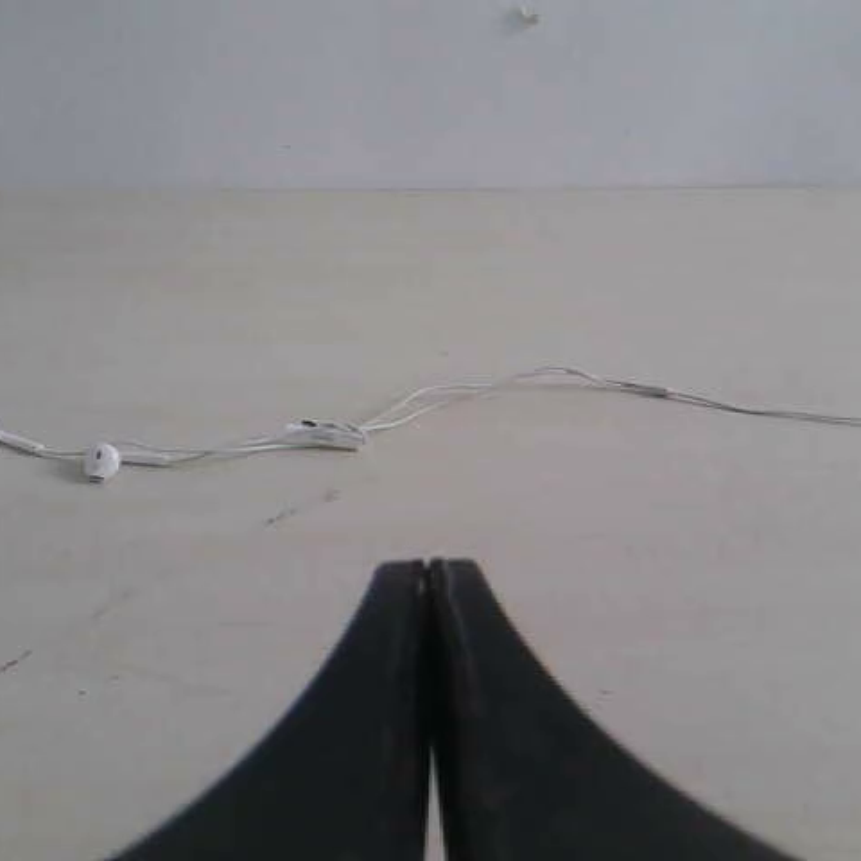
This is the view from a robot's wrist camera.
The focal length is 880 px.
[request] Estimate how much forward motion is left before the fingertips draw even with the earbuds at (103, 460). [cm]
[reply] About 26 cm along the axis.
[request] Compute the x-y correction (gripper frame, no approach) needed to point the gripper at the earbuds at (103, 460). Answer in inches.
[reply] You'd move 6 in left and 4 in down.
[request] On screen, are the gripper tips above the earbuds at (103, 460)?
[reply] No.
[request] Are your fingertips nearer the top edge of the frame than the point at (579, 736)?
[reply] Yes.
